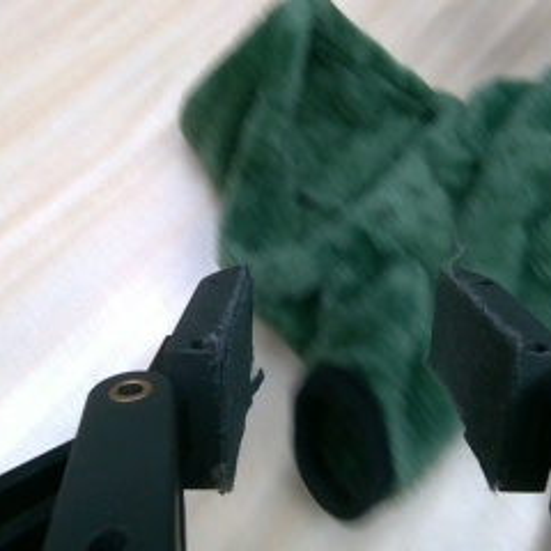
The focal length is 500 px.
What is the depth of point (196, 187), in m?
0.21
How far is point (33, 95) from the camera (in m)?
0.23
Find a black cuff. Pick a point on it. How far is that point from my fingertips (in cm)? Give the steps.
Where the fingertips would meet: pixel (343, 308), depth ≈ 11.4 cm
Black cuff: pixel (343, 441), depth ≈ 12.9 cm
Ahead = object depth − fingertip depth = 12.9 − 11.4 = 1.5 cm
Right of the fingertips ≈ 0.1 cm
Down from the fingertips ≈ 3.6 cm
Distance = √(ahead² + right² + down²) = √(1.5² + 0.1² + 3.6²) = 3.9 cm
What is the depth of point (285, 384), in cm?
18.0
